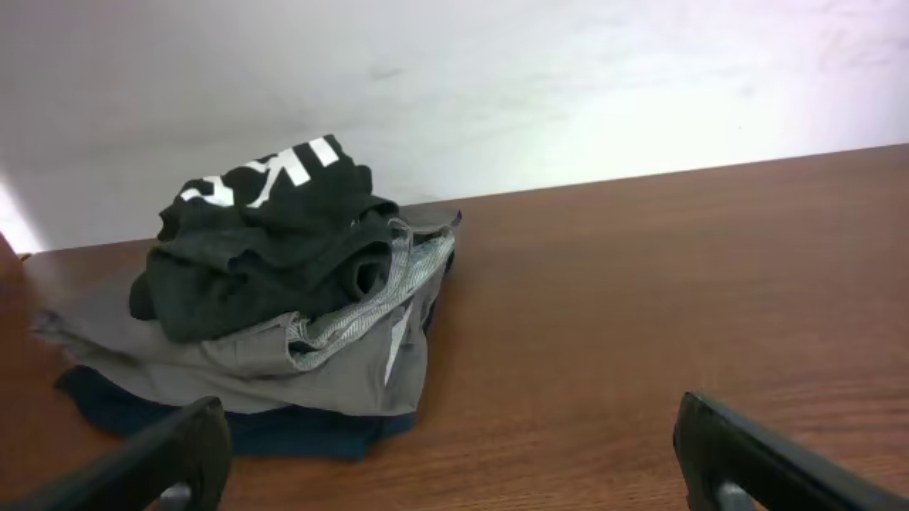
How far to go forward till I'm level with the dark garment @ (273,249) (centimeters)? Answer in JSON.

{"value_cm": 23.1}

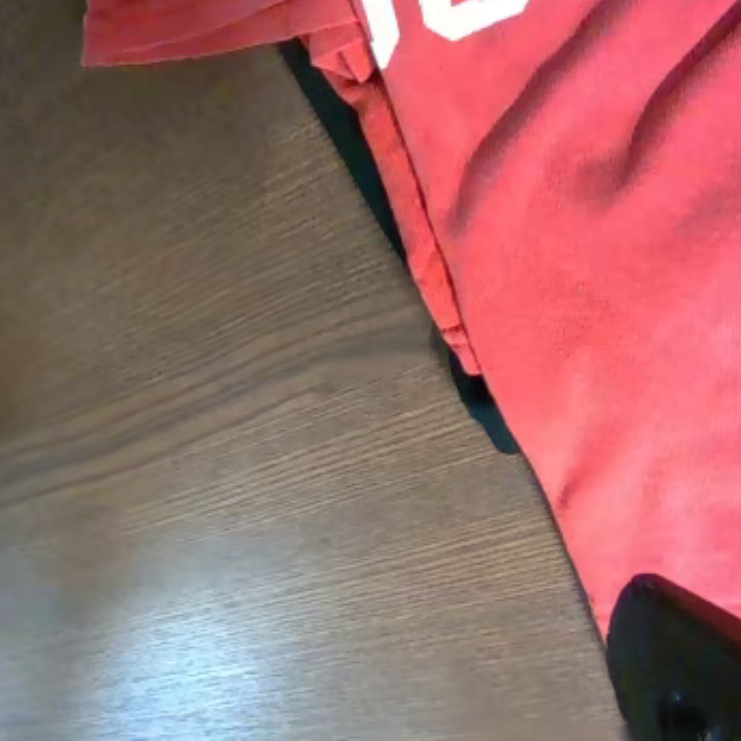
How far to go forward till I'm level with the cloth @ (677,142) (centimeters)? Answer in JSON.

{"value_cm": 9.7}

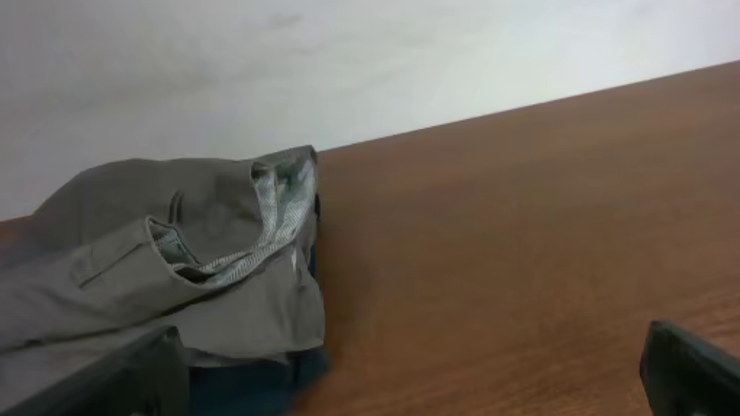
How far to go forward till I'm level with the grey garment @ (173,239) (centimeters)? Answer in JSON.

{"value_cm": 16.5}

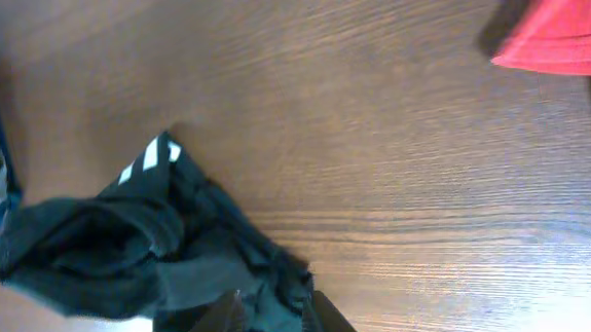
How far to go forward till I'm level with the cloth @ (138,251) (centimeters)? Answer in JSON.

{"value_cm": 15.9}

